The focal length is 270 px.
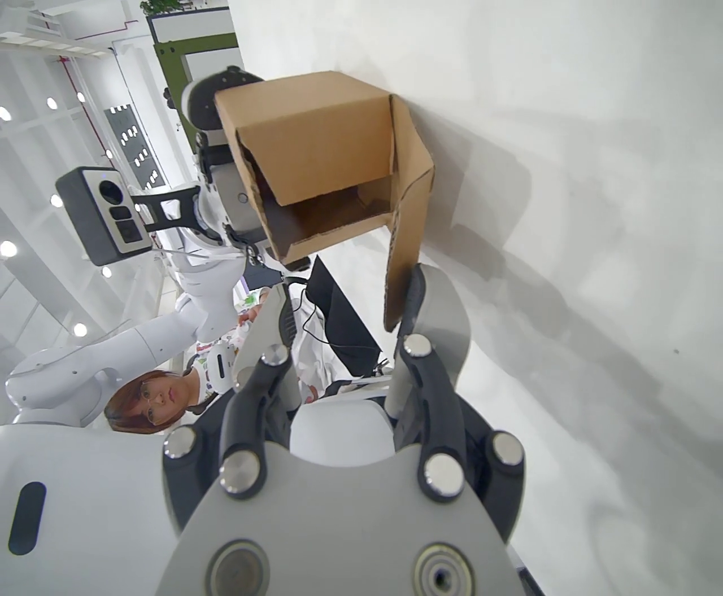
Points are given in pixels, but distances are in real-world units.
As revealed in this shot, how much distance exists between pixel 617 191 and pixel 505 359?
3.47 inches

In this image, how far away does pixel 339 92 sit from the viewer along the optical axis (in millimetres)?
135

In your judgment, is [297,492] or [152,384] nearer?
[297,492]

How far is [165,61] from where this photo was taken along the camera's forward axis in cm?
60.4

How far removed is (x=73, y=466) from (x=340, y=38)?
48.9cm

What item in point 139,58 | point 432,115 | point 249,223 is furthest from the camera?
point 139,58

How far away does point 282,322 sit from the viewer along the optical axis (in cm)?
10.7

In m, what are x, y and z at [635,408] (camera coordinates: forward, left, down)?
(0.075, -0.089, 0.040)

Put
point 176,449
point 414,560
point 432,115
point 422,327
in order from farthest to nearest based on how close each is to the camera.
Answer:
1. point 432,115
2. point 422,327
3. point 176,449
4. point 414,560

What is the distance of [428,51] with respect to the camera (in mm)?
103

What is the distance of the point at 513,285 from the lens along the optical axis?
107mm

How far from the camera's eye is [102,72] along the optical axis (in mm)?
4824

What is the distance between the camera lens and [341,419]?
1.410 feet

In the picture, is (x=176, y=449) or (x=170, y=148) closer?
(x=176, y=449)

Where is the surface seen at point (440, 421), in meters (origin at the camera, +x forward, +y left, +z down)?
(0.066, -0.022, 0.035)

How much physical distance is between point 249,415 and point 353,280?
0.271 metres

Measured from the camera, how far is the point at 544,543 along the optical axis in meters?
0.141

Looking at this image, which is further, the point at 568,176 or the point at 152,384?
the point at 152,384

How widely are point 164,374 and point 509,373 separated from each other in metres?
0.986

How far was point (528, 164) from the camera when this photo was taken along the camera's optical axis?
0.273 ft

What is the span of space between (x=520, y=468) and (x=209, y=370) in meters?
0.932

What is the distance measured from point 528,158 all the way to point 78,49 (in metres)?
8.002

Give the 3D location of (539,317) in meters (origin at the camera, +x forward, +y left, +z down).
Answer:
(0.100, -0.072, 0.013)
